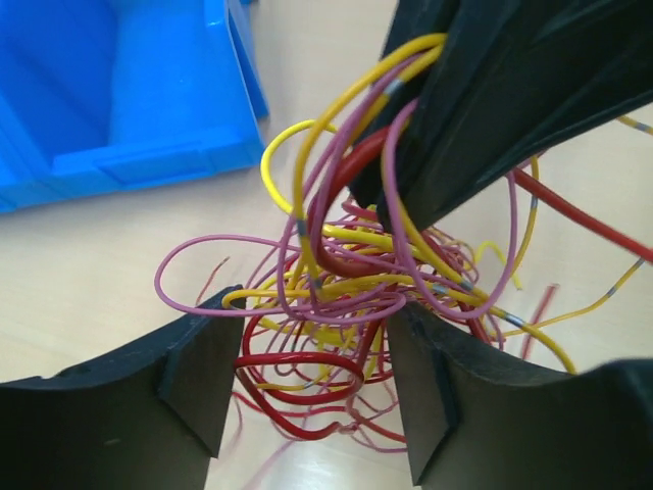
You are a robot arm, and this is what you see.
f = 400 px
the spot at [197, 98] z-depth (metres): 0.34
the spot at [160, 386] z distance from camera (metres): 0.08
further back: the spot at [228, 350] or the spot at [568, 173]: spot at [568, 173]
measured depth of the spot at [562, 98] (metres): 0.07
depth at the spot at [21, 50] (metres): 0.25
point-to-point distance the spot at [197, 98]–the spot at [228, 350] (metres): 0.28
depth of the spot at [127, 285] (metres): 0.29
